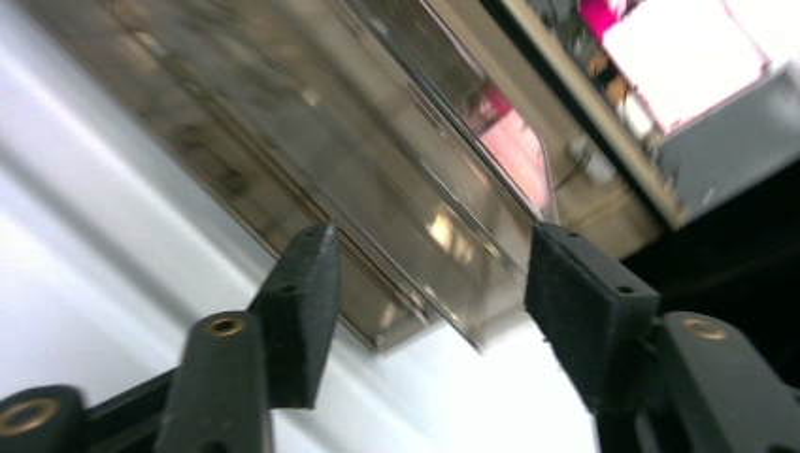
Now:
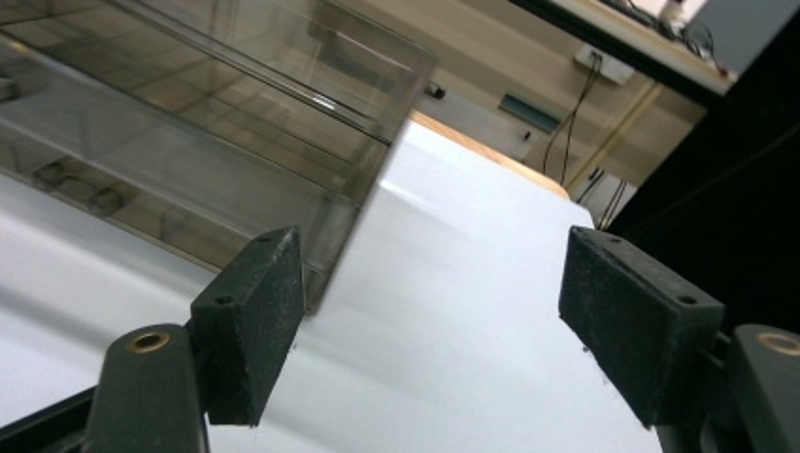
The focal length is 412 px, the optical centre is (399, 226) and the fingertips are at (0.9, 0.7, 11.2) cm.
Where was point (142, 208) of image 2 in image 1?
[258, 204]
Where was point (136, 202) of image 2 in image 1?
[255, 196]
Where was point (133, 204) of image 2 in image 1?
[251, 197]
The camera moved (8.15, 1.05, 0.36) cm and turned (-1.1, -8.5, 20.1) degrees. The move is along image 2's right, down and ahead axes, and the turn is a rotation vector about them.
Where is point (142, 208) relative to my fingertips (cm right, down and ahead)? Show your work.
Match in image 1: (258, 204)
Lens distortion: small
Corrected for the turn = (258, 204) rotated by (1.1, 8.5, -20.1) degrees = (322, 235)
Disparity in x = 322 - 142 = 180 px
Pixels from centre = 322 - 399 = -77 px
Depth = (focal length * move right - pixels from centre * move ahead) / disparity = (412 * 8.15 - (-77) * 0.36) / 180 = (3357.8 - (-27.72)) / 180 = 3385.52 / 180 = 18.8 cm
Right of the camera = (x - centre x) * depth / focal length = (142 - 399) * 18.8 / 412 = -11.7 cm
Down from the camera = (y - centre y) * depth / focal length = (208 - 226) * 18.8 / 412 = -0.8 cm
From the fingertips = (right, down, depth) - fingertips = (-11.7, -0.8, 18.8) - (0.9, 0.7, 11.2) = (-12.6, -1.5, 7.6) cm
Between the fingers? no
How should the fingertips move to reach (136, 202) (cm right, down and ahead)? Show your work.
Match in image 1: (255, 196)
Lens distortion: small
Corrected for the turn = (255, 196) rotated by (1.1, 8.5, -20.1) degrees = (317, 229)
Disparity in x = 317 - 136 = 181 px
Pixels from centre = 317 - 399 = -82 px
Depth = (focal length * move right - pixels from centre * move ahead) / disparity = (412 * 8.15 - (-82) * 0.36) / 181 = (3357.8 - (-29.52)) / 181 = 3387.32 / 181 = 18.7 cm
Right of the camera = (x - centre x) * depth / focal length = (136 - 399) * 18.7 / 412 = -11.9 cm
Down from the camera = (y - centre y) * depth / focal length = (202 - 226) * 18.7 / 412 = -1.1 cm
From the fingertips = (right, down, depth) - fingertips = (-11.9, -1.1, 18.7) - (0.9, 0.7, 11.2) = (-12.8, -1.8, 7.5) cm
Between the fingers? no
